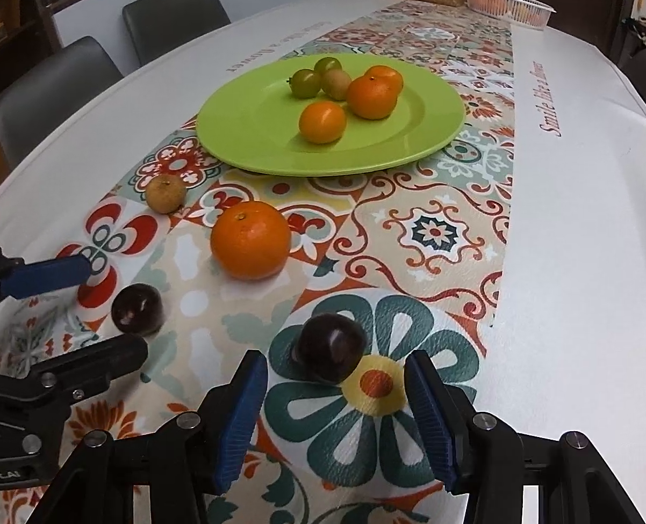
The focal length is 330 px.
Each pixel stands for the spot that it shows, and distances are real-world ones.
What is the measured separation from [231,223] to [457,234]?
0.394ft

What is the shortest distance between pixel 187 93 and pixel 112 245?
235mm

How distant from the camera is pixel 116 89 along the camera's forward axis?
1.342 feet

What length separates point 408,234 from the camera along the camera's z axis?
17.7cm

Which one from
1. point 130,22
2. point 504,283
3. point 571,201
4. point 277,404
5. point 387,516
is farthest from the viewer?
point 130,22

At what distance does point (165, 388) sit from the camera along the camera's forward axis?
5.33 inches

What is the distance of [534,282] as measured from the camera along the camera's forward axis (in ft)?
0.503

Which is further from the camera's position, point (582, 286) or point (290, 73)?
point (290, 73)

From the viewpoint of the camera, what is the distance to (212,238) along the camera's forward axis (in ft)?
0.506

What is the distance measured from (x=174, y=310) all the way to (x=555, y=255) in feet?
0.717

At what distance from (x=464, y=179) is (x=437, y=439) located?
0.177 meters

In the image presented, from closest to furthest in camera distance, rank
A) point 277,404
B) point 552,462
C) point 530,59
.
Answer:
point 552,462, point 277,404, point 530,59

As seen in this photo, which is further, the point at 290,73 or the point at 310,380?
the point at 290,73

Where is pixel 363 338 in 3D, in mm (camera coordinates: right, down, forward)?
(16, 30, 127)

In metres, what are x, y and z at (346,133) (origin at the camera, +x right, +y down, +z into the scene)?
(0.017, -0.096, 0.234)

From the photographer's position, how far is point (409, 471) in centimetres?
10.8

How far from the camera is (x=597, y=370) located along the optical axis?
119 millimetres

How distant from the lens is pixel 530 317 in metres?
0.142

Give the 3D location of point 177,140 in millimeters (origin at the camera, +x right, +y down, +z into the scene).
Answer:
(-131, -108, 263)

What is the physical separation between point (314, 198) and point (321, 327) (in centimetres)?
9.8

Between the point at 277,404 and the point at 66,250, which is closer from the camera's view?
the point at 277,404

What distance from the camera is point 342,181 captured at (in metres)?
0.208

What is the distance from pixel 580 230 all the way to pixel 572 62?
0.532 m
